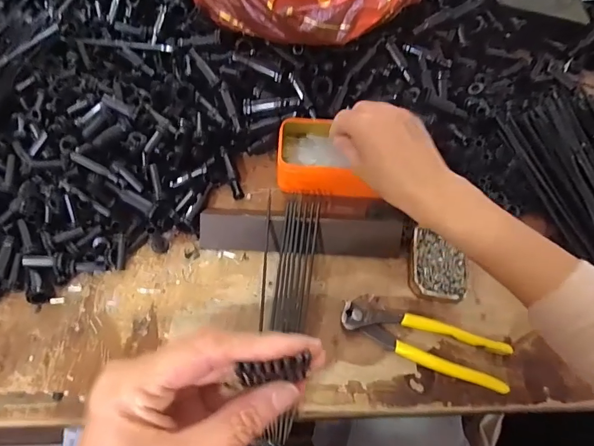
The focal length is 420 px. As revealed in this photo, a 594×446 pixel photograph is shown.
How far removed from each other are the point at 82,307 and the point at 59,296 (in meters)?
0.027

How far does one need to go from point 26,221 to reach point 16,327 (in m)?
0.106

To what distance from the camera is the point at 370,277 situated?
0.454 meters

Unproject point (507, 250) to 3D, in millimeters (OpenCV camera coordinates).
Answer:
(159, 21, 321)

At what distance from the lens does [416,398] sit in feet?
1.298

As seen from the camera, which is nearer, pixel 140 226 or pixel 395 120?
pixel 395 120

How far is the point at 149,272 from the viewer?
443 millimetres

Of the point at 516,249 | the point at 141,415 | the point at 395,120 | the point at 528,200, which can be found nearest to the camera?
the point at 141,415

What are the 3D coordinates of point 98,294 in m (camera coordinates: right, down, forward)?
(-0.203, 0.073, 0.427)

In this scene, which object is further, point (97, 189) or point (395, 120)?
point (97, 189)

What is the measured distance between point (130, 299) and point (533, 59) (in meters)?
0.626

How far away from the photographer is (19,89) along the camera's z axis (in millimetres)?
469

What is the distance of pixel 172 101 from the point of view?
489 mm

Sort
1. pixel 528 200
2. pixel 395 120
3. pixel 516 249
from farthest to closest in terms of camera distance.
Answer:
pixel 528 200 > pixel 395 120 > pixel 516 249

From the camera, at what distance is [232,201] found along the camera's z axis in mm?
492

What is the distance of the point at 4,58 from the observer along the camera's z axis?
46.9 cm

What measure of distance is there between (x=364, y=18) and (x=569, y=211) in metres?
0.312

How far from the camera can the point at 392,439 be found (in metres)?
0.436

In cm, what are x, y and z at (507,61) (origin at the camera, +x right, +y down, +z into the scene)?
(29.2, -22.4, 59.7)

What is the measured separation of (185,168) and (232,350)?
1.070ft

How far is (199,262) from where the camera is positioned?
1.479 ft

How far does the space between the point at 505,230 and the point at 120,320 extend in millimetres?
359

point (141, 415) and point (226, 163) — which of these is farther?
point (226, 163)
